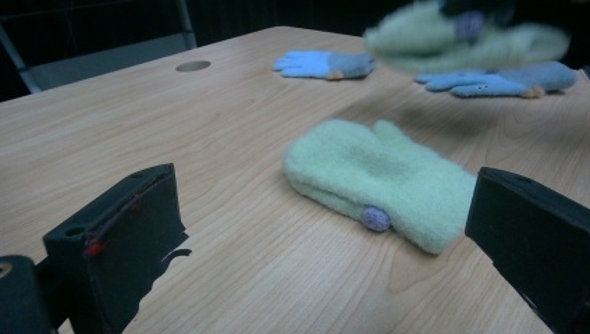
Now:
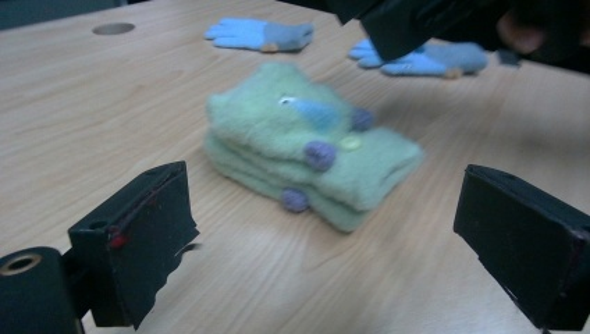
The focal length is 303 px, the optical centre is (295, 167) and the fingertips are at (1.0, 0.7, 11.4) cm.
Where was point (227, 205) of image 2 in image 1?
[306, 222]
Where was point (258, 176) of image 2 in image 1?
[337, 194]
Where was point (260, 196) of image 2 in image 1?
[339, 215]
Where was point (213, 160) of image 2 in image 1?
[292, 179]
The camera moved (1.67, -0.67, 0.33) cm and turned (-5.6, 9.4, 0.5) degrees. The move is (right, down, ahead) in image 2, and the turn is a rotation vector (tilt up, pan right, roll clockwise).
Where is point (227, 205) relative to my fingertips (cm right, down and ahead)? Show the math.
In image 1: (306, 222)
Lens distortion: small
With the camera's turn undone = (306, 222) rotated by (5.6, -9.4, -0.5) degrees = (257, 192)
Parallax in x = 257 − 227 = 30 px
Pixels from centre = 257 − 295 = -38 px
Depth = (focal length × move right − pixels from centre × move ahead) ÷ parallax = (303 × 1.67 − (-38) × 0.33) ÷ 30 = (506.01 − (-12.54)) ÷ 30 = 518.55 ÷ 30 = 17.3 cm
Right of the camera = (x − centre x) × depth ÷ focal length = (227 − 295) × 17.3 ÷ 303 = -3.9 cm
Down from the camera = (y − centre y) × depth ÷ focal length = (205 − 167) × 17.3 ÷ 303 = 2.2 cm
Offset = (right, down, depth) − fingertips = (-3.9, 2.2, 17.3) − (1.0, 0.7, 11.4) = (-4.9, 1.5, 5.9) cm
Between the fingers? no
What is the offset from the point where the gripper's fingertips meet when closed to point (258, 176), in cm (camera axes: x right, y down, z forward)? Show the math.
In image 1: (337, 194)
Lens distortion: small
With the camera's turn undone = (337, 194) rotated by (5.6, -9.4, -0.5) degrees = (287, 164)
Parallax in x = 287 − 258 = 29 px
Pixels from centre = 287 − 295 = -8 px
Depth = (focal length × move right − pixels from centre × move ahead) ÷ parallax = (303 × 1.67 − (-8) × 0.33) ÷ 29 = (506.01 − (-2.64)) ÷ 29 = 508.65 ÷ 29 = 17.5 cm
Right of the camera = (x − centre x) × depth ÷ focal length = (258 − 295) × 17.5 ÷ 303 = -2.1 cm
Down from the camera = (y − centre y) × depth ÷ focal length = (176 − 167) × 17.5 ÷ 303 = 0.5 cm
Offset = (right, down, depth) − fingertips = (-2.1, 0.5, 17.5) − (1.0, 0.7, 11.4) = (-3.1, -0.2, 6.1) cm
Between the fingers? no
